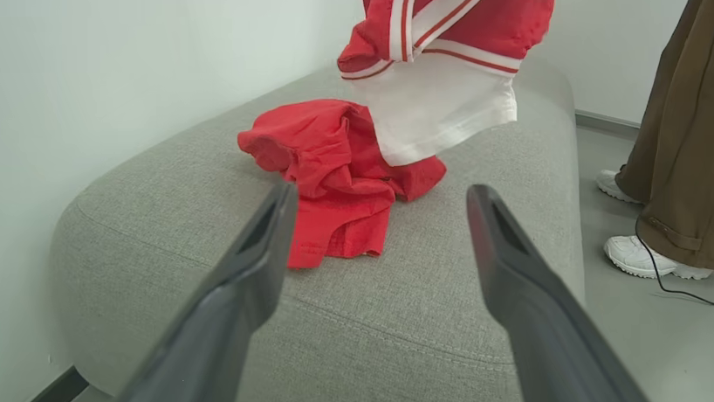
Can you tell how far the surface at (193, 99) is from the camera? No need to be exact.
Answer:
0.64 m
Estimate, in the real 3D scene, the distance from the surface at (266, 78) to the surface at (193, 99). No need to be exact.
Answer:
0.17 m
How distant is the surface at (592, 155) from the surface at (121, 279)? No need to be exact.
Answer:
1.51 m
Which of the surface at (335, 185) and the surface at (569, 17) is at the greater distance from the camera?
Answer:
the surface at (569, 17)
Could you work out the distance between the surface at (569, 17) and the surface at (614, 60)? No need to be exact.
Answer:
0.23 m
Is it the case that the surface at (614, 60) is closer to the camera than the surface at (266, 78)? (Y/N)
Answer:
N
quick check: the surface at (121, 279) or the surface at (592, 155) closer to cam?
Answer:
the surface at (121, 279)
